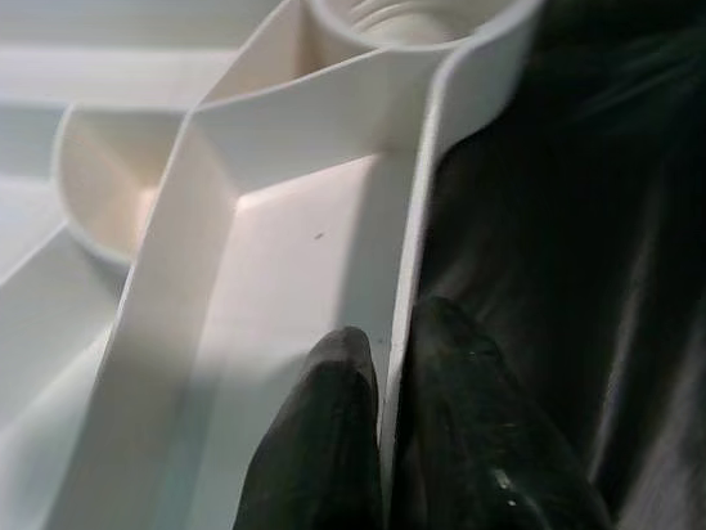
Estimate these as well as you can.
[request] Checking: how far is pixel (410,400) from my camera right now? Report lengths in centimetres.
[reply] Approximately 8.0 centimetres.
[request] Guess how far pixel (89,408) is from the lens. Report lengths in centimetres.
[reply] 10.5 centimetres, roughly.
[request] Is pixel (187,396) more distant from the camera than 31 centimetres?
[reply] no
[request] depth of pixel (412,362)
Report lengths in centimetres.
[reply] 8.2 centimetres.
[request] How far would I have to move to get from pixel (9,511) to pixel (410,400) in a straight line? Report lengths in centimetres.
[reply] It's about 10.3 centimetres.
